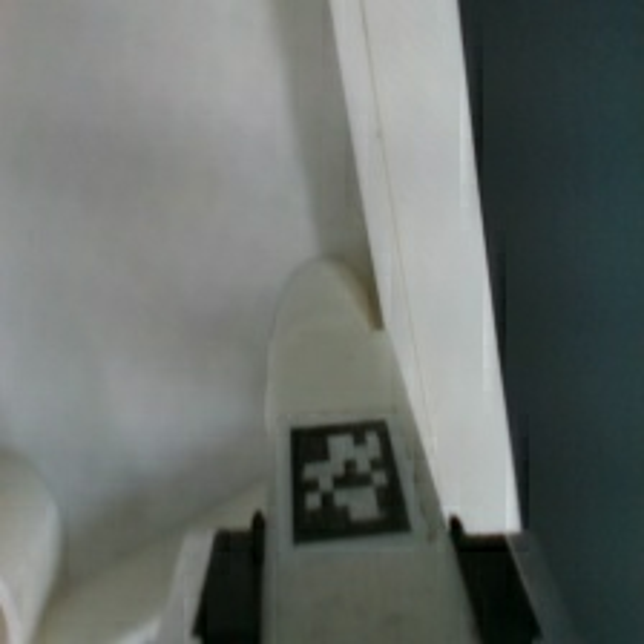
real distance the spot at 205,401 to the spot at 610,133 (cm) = 13.5
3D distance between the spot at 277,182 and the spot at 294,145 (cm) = 0.8
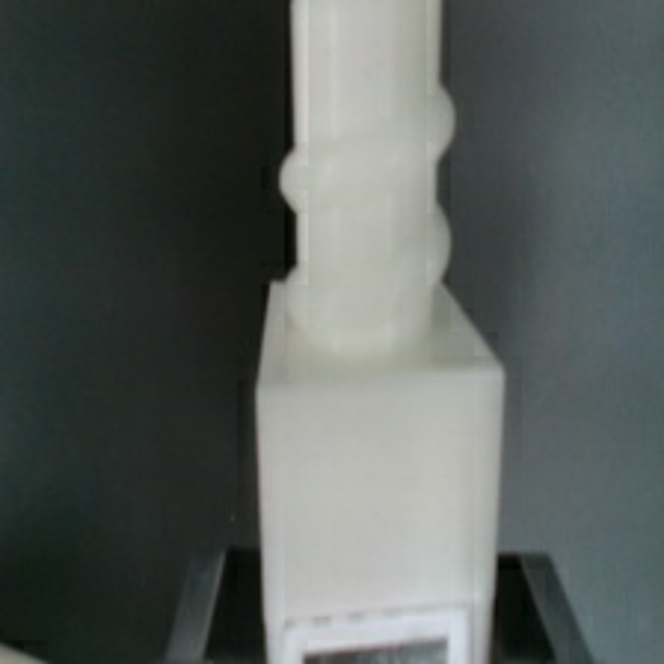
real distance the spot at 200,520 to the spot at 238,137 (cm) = 6.0
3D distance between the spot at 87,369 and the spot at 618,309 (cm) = 13.9
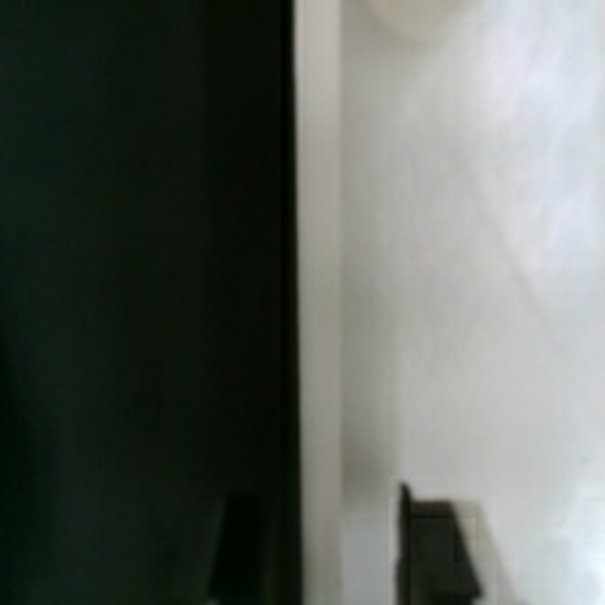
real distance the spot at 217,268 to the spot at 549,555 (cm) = 9.3
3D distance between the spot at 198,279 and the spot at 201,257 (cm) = 0.3
